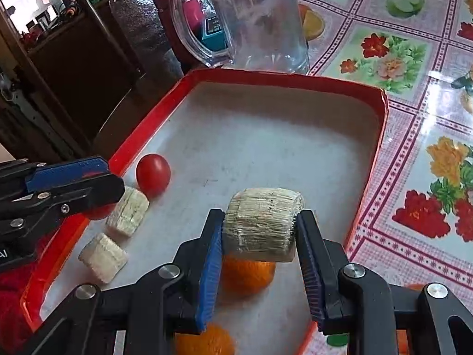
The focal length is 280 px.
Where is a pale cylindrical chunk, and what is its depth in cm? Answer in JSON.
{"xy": [260, 215], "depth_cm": 10.7}
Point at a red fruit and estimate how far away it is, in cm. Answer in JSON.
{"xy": [153, 169], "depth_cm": 21.6}
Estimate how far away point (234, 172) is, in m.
0.225
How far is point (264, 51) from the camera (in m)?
0.267
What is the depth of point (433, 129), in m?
0.205
